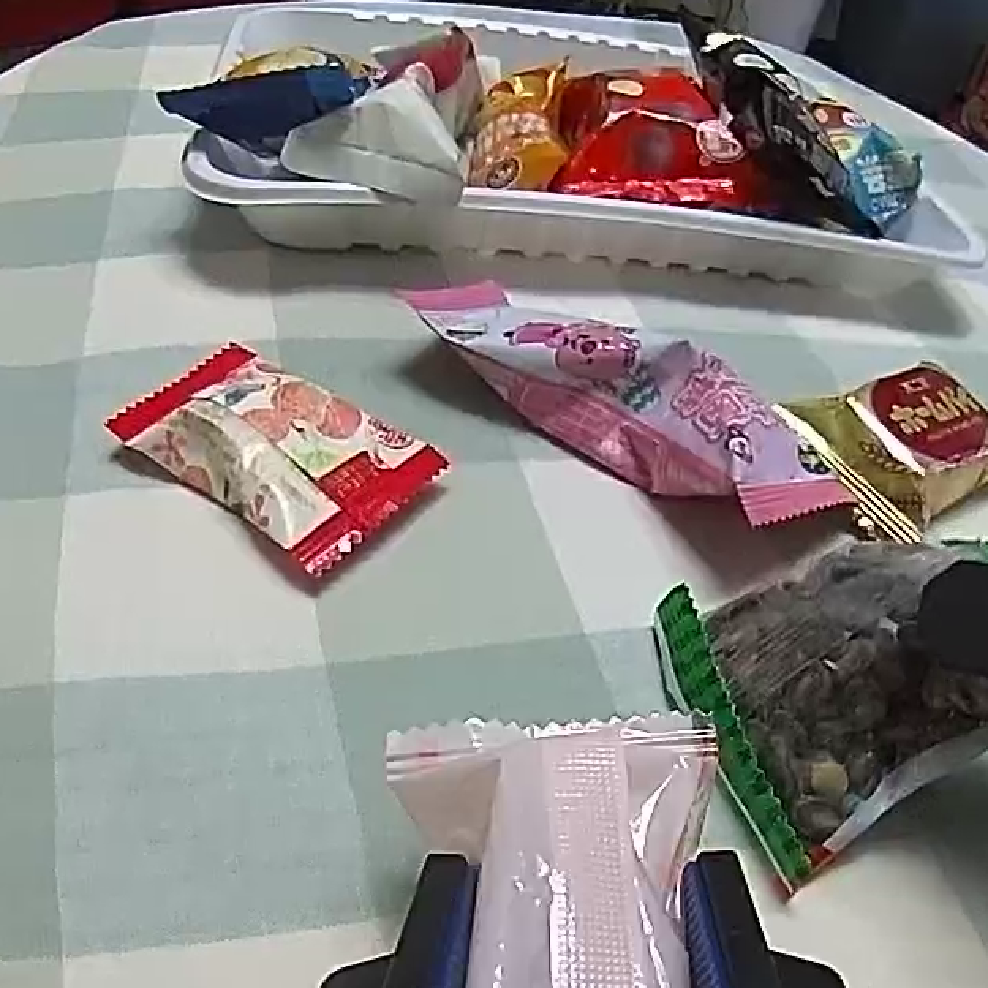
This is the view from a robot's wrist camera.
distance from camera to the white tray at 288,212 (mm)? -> 280mm
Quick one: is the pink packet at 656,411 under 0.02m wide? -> no
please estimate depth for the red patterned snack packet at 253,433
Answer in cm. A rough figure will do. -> 21cm
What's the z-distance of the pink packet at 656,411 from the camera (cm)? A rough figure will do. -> 24cm
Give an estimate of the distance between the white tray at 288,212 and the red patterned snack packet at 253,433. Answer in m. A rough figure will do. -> 0.11m
